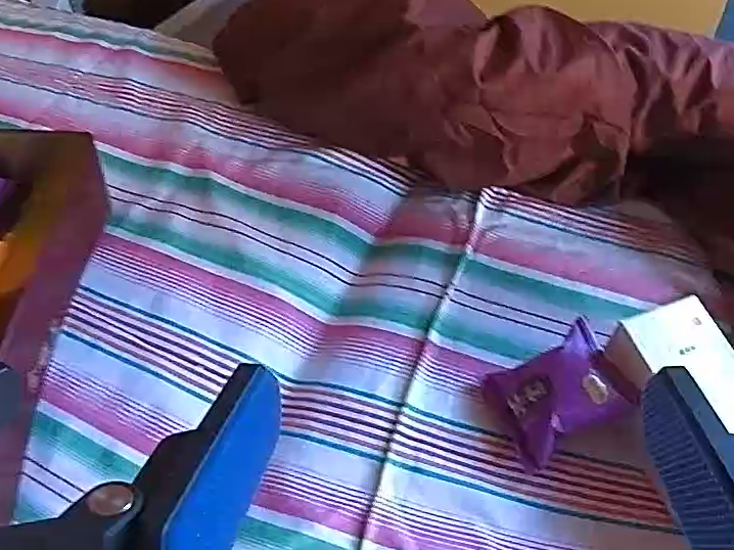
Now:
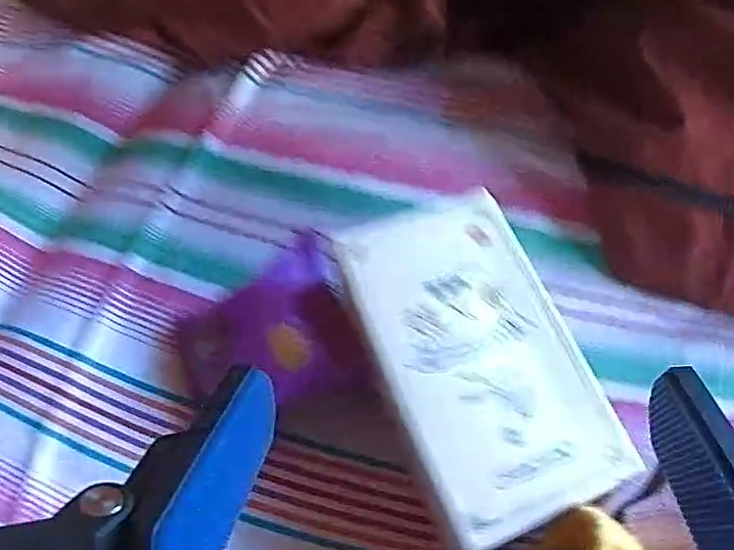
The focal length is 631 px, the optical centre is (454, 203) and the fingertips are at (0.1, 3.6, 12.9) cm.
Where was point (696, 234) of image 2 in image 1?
out of view
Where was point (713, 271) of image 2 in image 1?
out of view
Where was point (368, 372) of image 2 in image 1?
[631, 410]
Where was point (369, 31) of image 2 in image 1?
[572, 179]
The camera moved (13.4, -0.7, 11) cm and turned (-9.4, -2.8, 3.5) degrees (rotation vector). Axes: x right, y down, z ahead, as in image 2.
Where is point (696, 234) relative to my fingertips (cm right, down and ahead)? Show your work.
Match in image 1: out of view, so can't triangulate
Depth ~ 23.2 cm
Right of the camera ~ 9.4 cm
Down from the camera ~ 1.2 cm
Offset = (right, down, depth) - fingertips = (9.4, 1.2, 23.2) - (0.1, 3.6, 12.9) = (9.3, -2.4, 10.3) cm
Between the fingers? no
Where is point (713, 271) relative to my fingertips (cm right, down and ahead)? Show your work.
Match in image 1: out of view, so can't triangulate
Depth ~ 23.2 cm
Right of the camera ~ 10.2 cm
Down from the camera ~ 2.7 cm
Offset = (right, down, depth) - fingertips = (10.2, 2.7, 23.2) - (0.1, 3.6, 12.9) = (10.1, -0.9, 10.3) cm
Between the fingers? no
